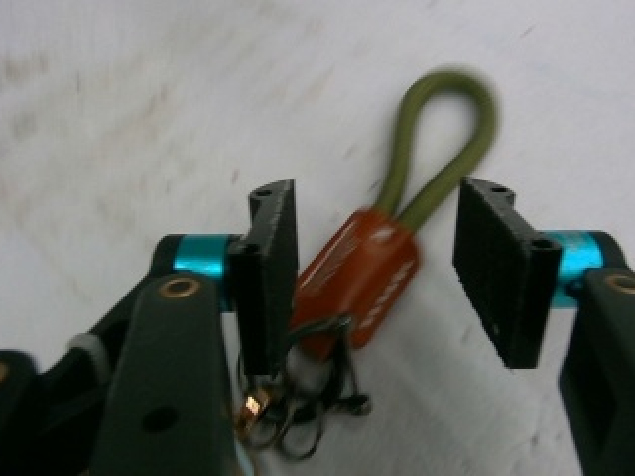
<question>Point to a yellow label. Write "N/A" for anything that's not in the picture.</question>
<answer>N/A</answer>
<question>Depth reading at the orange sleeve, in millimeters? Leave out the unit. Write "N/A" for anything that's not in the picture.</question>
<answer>108</answer>
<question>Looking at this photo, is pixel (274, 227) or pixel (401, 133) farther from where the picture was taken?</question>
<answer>pixel (401, 133)</answer>
